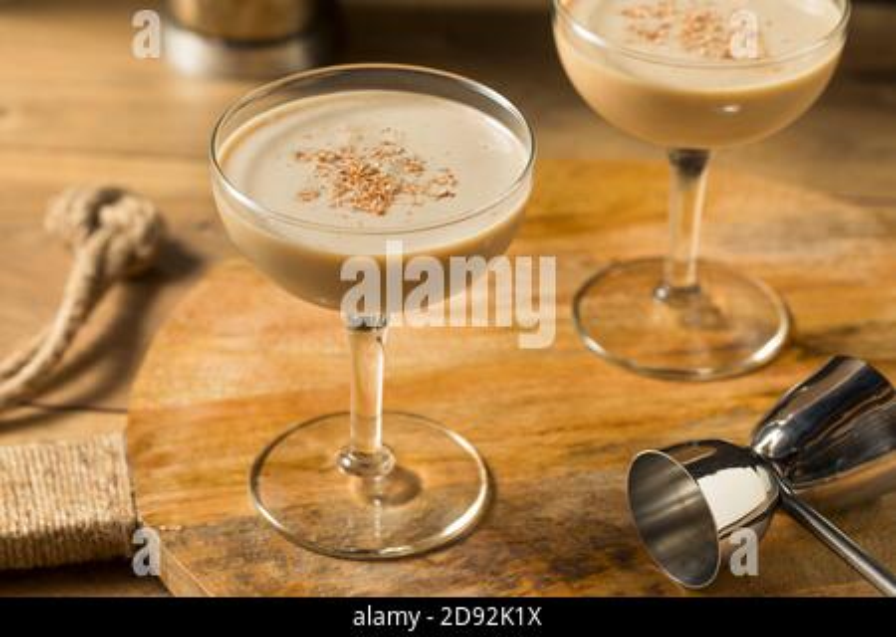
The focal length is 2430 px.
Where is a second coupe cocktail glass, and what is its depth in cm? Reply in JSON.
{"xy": [347, 210], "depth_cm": 65.5}
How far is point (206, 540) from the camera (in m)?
0.699
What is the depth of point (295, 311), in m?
0.795
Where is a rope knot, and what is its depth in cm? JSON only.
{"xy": [108, 227], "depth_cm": 84.1}
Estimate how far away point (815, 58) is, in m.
0.739
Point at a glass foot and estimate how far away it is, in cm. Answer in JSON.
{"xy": [371, 504], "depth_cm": 72.2}
